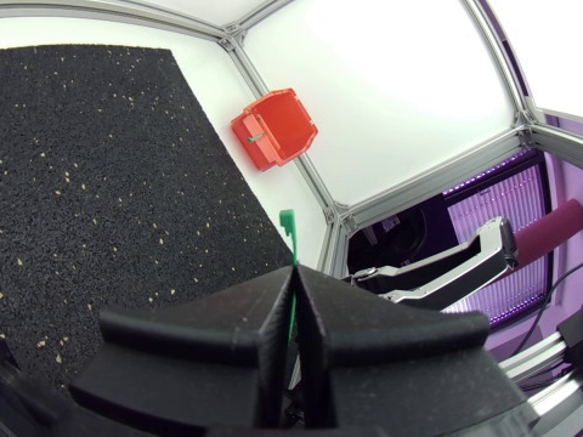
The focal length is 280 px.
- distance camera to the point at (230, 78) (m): 0.678
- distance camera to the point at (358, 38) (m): 0.671
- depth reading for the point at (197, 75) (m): 0.521
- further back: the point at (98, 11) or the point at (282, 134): point at (282, 134)
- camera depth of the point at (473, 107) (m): 0.675
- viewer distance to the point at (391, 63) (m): 0.684
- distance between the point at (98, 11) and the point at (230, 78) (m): 0.436
